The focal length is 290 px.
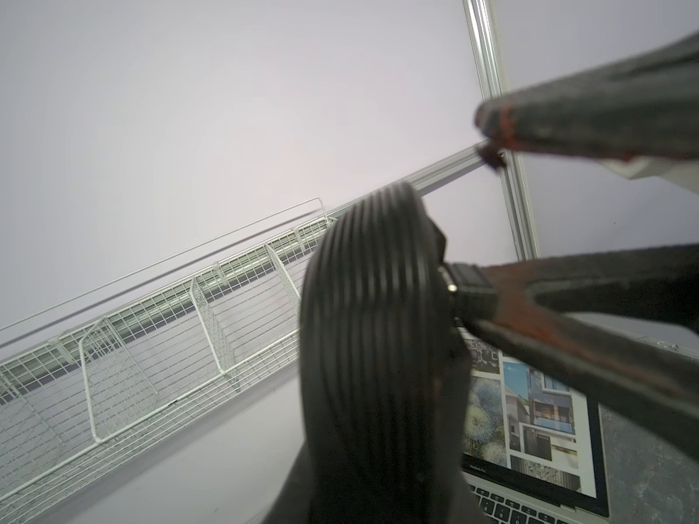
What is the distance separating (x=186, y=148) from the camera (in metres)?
0.443

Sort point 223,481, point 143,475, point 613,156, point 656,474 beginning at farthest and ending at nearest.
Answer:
point 223,481 → point 143,475 → point 656,474 → point 613,156

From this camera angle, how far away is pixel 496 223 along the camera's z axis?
2.278 ft

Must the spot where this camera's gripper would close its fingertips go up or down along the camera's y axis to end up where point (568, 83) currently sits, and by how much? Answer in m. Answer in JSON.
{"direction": "up", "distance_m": 0.081}

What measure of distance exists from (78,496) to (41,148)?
1.494 ft

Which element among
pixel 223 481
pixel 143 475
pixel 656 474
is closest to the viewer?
pixel 656 474

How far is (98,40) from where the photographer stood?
0.396m

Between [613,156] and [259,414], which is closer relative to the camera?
[613,156]

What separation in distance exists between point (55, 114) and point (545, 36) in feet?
2.545

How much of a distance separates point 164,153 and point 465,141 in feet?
1.849

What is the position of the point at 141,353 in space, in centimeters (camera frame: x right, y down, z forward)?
(-30.3, 12.5, 45.4)

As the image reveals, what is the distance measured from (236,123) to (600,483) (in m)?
0.653

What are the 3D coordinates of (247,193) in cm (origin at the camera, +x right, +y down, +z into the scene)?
(-16.1, -10.3, 47.8)

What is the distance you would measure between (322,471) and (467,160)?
0.651 metres

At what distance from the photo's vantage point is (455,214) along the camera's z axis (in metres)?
0.643

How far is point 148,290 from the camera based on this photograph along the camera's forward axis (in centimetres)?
43.9

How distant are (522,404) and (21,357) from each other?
643mm

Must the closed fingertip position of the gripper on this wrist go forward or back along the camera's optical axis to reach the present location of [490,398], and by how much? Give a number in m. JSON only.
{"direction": "forward", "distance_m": 0.317}

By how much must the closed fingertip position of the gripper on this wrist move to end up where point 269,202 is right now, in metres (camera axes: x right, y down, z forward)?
(-0.135, -0.141, 0.396)

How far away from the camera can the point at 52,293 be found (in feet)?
1.335

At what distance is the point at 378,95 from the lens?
0.545 metres

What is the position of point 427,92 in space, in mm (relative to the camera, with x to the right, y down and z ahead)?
(160, -321, 585)

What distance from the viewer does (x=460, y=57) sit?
607 mm

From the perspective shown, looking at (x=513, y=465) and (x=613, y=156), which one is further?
(x=513, y=465)

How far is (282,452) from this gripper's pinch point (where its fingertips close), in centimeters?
55.7

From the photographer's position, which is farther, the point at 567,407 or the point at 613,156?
the point at 567,407

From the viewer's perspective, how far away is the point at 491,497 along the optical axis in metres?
0.388
